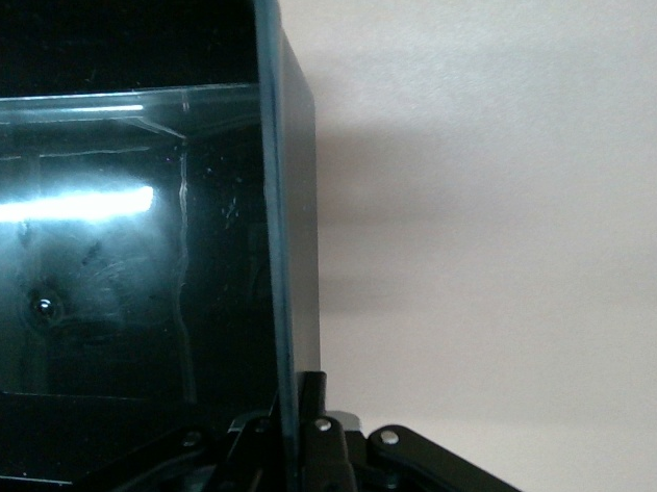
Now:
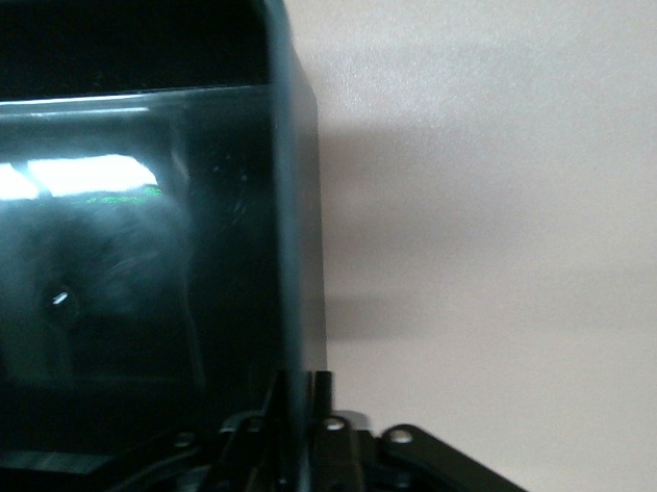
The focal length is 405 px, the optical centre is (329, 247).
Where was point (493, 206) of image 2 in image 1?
[559, 188]
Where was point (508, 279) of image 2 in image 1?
[570, 252]
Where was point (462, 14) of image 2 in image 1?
[541, 25]
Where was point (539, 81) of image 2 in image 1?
[605, 81]
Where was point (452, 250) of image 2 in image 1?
[522, 226]
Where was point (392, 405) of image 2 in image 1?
[461, 363]
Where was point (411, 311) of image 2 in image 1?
[483, 280]
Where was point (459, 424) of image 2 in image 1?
[520, 381]
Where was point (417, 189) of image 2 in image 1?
[494, 174]
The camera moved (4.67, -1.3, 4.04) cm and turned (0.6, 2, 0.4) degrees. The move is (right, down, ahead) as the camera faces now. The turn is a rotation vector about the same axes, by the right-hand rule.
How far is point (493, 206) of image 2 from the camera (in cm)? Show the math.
Match in image 1: (559, 188)
Lens distortion: small
Corrected for the turn = (559, 188) rotated by (-0.6, -2, -0.4) degrees = (540, 192)
Shift in x = 540 − 493 = 47 px
Pixels from centre = 540 − 329 = 211 px
Depth = (focal length × move right − pixels from centre × move ahead) / shift = (405 × 4.67 − 211 × 4.04) / 47 = (1891.35 − 852.44) / 47 = 1038.91 / 47 = 22.1 cm
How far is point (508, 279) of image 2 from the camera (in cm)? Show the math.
Match in image 1: (570, 252)
Lens distortion: small
Corrected for the turn = (570, 252) rotated by (-0.6, -2, -0.4) degrees = (551, 255)
Shift in x = 551 − 508 = 43 px
Pixels from centre = 551 − 329 = 222 px
Depth = (focal length × move right − pixels from centre × move ahead) / shift = (405 × 4.67 − 222 × 4.04) / 43 = (1891.35 − 896.88) / 43 = 994.47 / 43 = 23.1 cm
